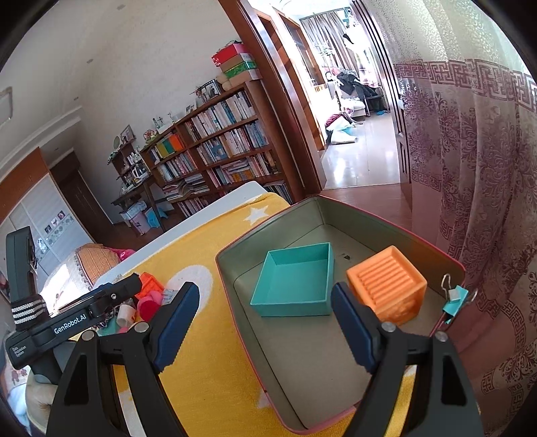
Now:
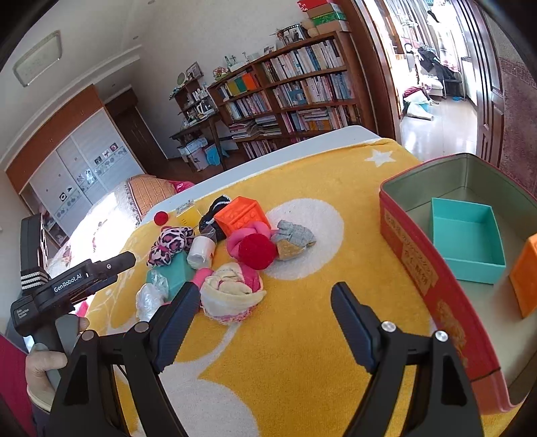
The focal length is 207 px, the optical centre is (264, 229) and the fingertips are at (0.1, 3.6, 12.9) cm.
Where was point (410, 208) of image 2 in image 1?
[262, 261]
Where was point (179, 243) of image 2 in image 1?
[111, 311]
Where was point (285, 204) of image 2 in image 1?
[179, 272]
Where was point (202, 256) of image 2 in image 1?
[125, 319]
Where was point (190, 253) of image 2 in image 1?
[117, 317]
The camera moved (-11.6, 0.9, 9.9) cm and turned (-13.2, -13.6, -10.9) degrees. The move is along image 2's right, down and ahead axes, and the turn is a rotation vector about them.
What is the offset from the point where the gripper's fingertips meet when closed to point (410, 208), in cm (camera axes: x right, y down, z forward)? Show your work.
Match in image 1: (262, 261)
Lens distortion: too large to triangulate
Depth ≈ 21.1 cm
Right of the camera ≈ 18.4 cm
Down from the camera ≈ -2.7 cm
Offset = (right, down, depth) - fingertips = (18.4, -2.7, 21.1) - (0.1, 3.6, 12.9) = (18.3, -6.3, 8.2) cm
Between the fingers? no
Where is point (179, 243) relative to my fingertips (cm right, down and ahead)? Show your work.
Match in image 1: (111, 311)
Lens distortion: too large to triangulate
Depth ≈ 27.8 cm
Right of the camera ≈ -12.1 cm
Down from the camera ≈ 2.0 cm
Offset = (right, down, depth) - fingertips = (-12.1, 2.0, 27.8) - (0.1, 3.6, 12.9) = (-12.2, -1.6, 14.9) cm
Between the fingers? no
